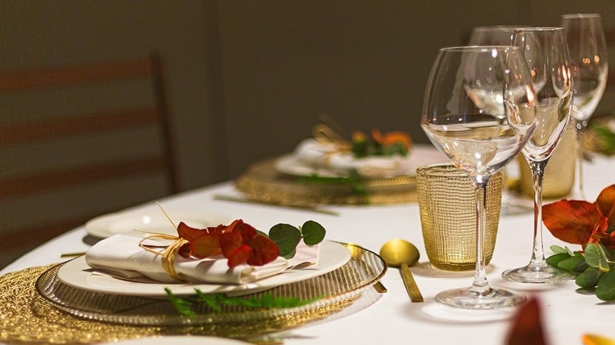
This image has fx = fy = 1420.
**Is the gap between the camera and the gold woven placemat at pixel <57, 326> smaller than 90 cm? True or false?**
false

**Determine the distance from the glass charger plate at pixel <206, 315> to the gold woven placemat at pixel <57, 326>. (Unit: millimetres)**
roughly 136 mm

